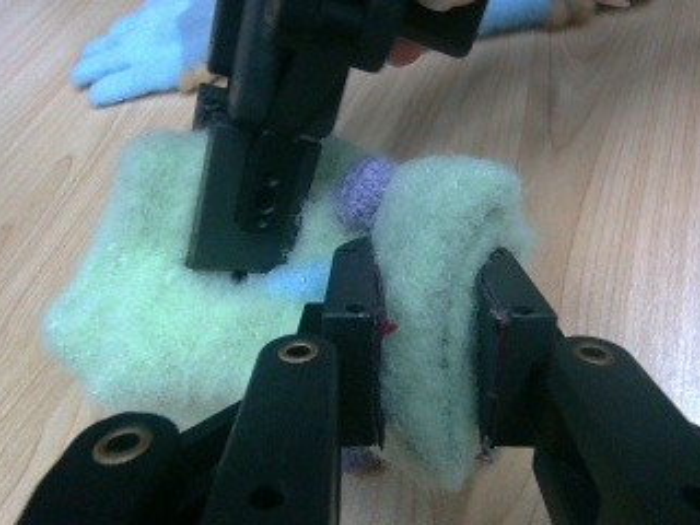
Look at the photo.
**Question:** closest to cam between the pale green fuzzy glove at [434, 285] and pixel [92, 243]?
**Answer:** pale green fuzzy glove at [434, 285]

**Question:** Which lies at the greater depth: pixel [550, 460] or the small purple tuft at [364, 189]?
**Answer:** small purple tuft at [364, 189]

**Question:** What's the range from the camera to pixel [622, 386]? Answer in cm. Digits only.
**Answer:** 6.0

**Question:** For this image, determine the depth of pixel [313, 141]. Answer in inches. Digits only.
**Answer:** 3.5

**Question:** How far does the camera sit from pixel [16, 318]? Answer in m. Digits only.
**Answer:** 0.187

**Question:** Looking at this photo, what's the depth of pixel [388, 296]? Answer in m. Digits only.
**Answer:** 0.083

